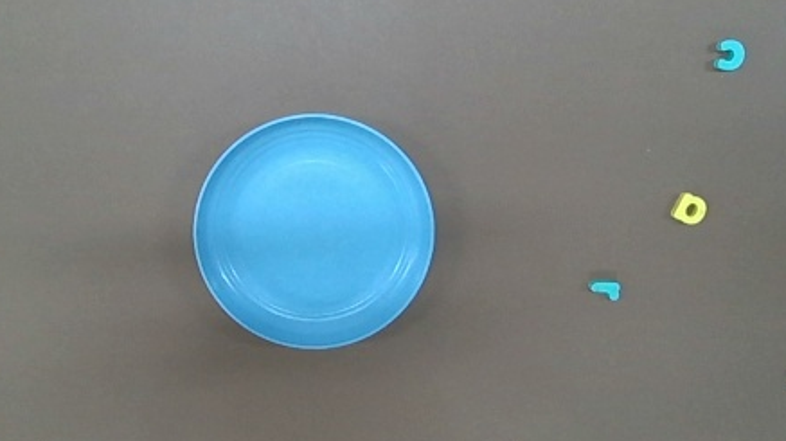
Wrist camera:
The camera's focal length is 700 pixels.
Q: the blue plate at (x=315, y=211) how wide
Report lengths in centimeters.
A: About 19.7cm.
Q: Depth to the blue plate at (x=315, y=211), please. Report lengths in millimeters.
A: About 588mm.
